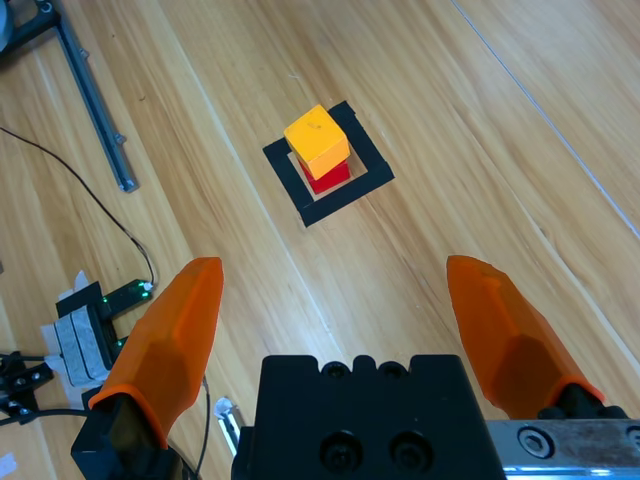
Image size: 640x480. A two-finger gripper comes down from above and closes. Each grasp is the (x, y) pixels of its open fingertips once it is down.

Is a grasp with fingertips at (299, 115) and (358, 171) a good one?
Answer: Yes

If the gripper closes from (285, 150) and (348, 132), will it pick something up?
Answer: Yes

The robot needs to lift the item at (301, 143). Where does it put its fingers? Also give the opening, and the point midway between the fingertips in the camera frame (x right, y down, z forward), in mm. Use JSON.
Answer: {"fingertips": [[292, 170], [348, 129]], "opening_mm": 63, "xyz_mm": [0, -89, 356]}

